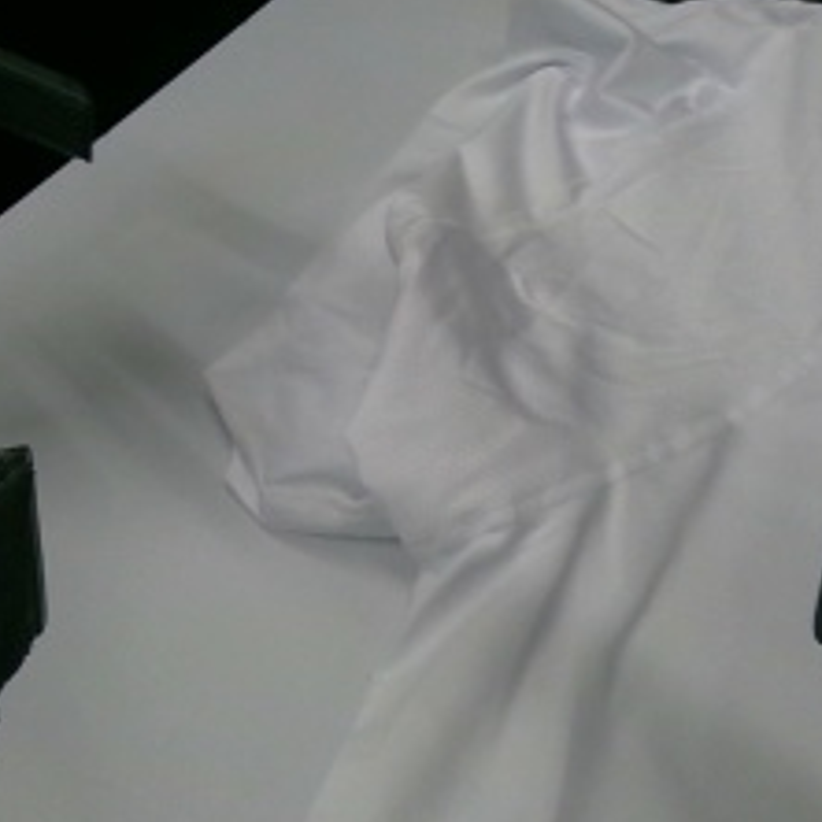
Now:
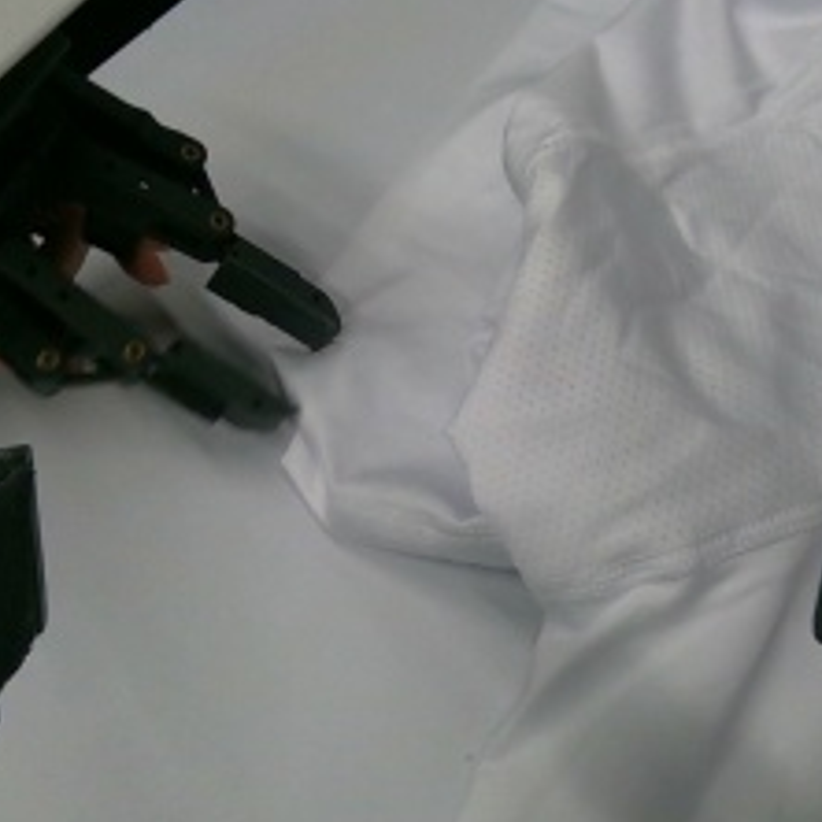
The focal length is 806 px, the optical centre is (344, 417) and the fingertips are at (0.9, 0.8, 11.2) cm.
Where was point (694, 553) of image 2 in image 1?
[513, 509]
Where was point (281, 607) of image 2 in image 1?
[225, 582]
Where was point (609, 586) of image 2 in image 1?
[459, 538]
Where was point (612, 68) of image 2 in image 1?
[472, 169]
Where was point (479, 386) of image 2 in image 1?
[365, 401]
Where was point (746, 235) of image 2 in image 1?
[563, 290]
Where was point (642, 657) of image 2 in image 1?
[484, 586]
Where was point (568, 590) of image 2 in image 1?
[432, 543]
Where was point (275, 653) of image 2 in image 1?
[221, 616]
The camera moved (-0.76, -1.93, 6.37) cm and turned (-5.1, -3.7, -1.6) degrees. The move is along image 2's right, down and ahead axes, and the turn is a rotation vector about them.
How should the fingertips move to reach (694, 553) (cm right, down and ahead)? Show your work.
Match in image 1: (513, 509)
Lens distortion: small
Without the rotation = (513, 509) rotated by (5.1, 3.7, 1.6) degrees = (565, 443)
Shift in x = 565 − 694 = -129 px
Pixels from centre = 565 − 344 = 221 px
Depth = (focal length × move right − pixels from centre × move ahead) / shift = (806 × (-0.76) − 221 × 6.37) / (-129) = (-612.56 − 1407.77) / (-129) = -2020.33 / (-129) = 15.7 cm
Right of the camera = (x − centre x) × depth / focal length = (694 − 344) × 15.7 / 806 = 6.8 cm
Down from the camera = (y − centre y) × depth / focal length = (553 − 417) × 15.7 / 806 = 2.6 cm
From the fingertips = (right, down, depth) − fingertips = (6.8, 2.6, 15.7) − (0.9, 0.8, 11.2) = (5.9, 1.8, 4.5) cm
Is that point where the fingertips would close? no
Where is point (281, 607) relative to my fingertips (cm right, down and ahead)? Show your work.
Match in image 1: (225, 582)
Lens distortion: small
Without the rotation = (225, 582) rotated by (5.1, 3.7, 1.6) degrees = (276, 505)
Shift in y = 505 − 607 = -102 px
Pixels from centre = 505 − 417 = 88 px
Depth = (focal length × move down − pixels from centre × move ahead) / shift = (806 × (-1.93) − 88 × 6.37) / (-102) = (-1555.58 − 560.56) / (-102) = -2116.14 / (-102) = 20.7 cm
Right of the camera = (x − centre x) × depth / focal length = (281 − 344) × 20.7 / 806 = -1.6 cm
Down from the camera = (y − centre y) × depth / focal length = (607 − 417) × 20.7 / 806 = 4.9 cm
From the fingertips = (right, down, depth) − fingertips = (-1.6, 4.9, 20.7) − (0.9, 0.8, 11.2) = (-2.5, 4.1, 9.5) cm
Is that point where the fingertips would close? no
